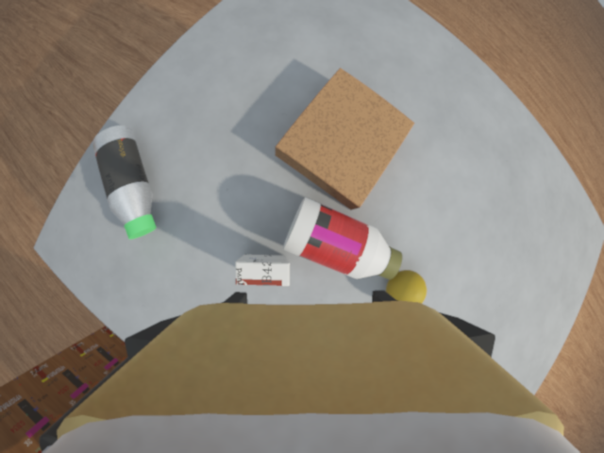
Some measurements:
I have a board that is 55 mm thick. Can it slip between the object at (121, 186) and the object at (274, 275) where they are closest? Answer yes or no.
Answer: Yes.
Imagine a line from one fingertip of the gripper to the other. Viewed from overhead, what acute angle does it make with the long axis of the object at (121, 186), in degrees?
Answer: 67
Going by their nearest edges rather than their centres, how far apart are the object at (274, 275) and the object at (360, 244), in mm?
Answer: 6
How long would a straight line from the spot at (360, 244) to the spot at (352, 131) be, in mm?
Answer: 108
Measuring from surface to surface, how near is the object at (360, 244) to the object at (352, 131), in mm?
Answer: 11
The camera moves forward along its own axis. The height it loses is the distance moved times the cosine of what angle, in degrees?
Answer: 6
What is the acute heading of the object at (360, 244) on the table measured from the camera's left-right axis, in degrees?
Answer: 22
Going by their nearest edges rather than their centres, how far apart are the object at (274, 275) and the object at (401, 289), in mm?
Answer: 103
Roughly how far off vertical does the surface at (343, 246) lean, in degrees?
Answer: 82
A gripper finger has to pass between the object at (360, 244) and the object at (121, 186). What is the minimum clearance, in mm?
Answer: 125
